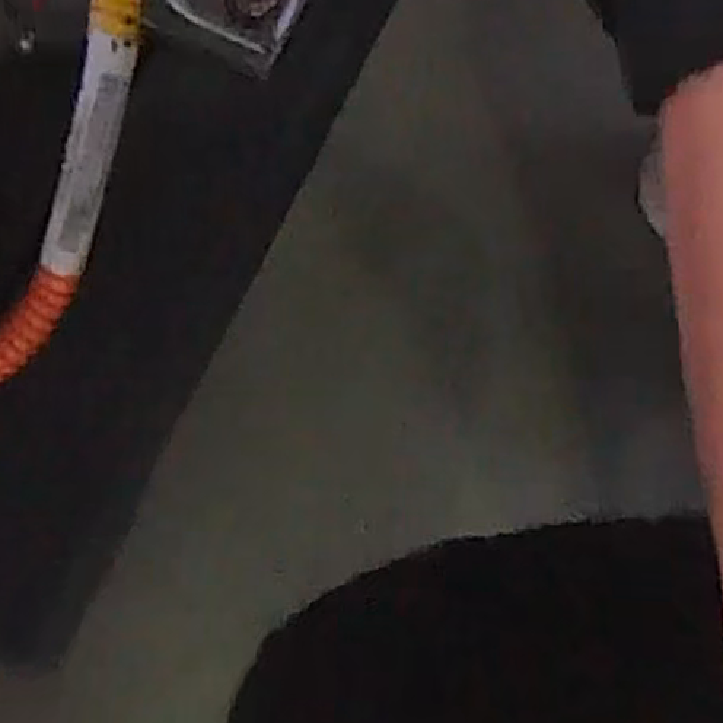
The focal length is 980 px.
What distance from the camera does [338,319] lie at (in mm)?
641

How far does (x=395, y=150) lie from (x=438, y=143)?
0.028 metres

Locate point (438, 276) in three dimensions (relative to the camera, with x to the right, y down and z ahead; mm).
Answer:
(48, -57, 648)

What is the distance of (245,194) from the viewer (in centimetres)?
34.6

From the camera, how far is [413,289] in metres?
0.648

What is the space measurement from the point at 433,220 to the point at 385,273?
0.046m

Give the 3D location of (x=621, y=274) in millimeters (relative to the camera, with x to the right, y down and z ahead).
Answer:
(167, -58, 651)

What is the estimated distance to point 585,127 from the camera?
2.070 ft

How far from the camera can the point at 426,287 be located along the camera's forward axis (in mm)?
649

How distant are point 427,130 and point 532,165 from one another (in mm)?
72

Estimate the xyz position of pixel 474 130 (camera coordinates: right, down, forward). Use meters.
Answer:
(0.071, -0.149, 0.629)

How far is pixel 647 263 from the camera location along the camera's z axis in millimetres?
648

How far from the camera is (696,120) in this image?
0.160 m

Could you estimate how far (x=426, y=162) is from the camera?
0.633 meters

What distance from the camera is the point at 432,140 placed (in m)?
0.628

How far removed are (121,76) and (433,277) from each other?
443 millimetres

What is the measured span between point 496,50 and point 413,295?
6.35 inches

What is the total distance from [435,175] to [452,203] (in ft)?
0.070
